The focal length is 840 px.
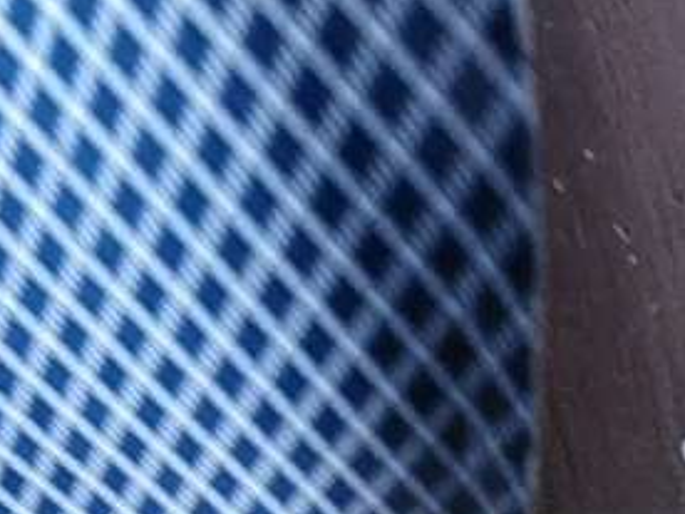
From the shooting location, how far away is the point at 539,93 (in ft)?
0.343

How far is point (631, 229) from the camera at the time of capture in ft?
0.354

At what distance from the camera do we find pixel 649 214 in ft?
0.356

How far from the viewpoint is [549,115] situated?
0.105 meters

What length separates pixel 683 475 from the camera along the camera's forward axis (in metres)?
0.112

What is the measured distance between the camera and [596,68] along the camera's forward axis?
0.106 meters
